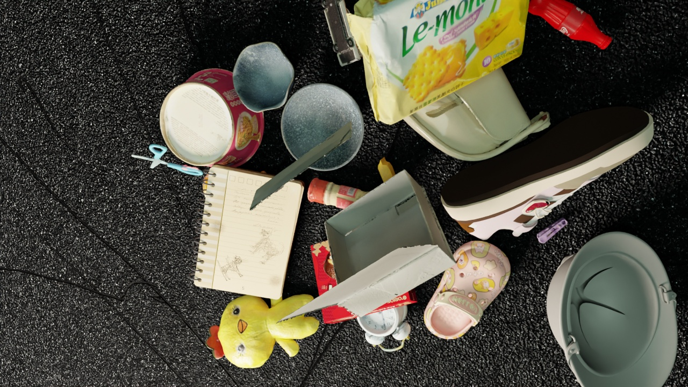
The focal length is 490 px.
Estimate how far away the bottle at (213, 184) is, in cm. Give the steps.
Opposite edges: (204, 173), (266, 174)
Real size ≈ 10.9 cm
Size in the image = √((266 − 204)² + (174 − 173)²) = 62 px
Depth = focal length × real size / size in the image = 490 × 10.9 / 62 = 86.1 cm
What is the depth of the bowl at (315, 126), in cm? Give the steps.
Opposite edges: (322, 83), (322, 171)
Real size ≈ 14.2 cm
Size in the image = 171 − 83 = 88 px
Depth = focal length × real size / size in the image = 490 × 14.2 / 88 = 79.1 cm
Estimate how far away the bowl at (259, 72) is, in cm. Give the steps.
Opposite edges: (263, 42), (263, 111)
Real size ≈ 11.3 cm
Size in the image = 111 − 42 = 69 px
Depth = focal length × real size / size in the image = 490 × 11.3 / 69 = 80.2 cm
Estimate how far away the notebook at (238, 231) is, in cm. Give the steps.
Opposite edges: (255, 172), (235, 293)
Real size ≈ 21.0 cm
Size in the image = √((255 − 235)² + (293 − 172)²) = 123 px
Depth = focal length × real size / size in the image = 490 × 21.0 / 123 = 83.7 cm
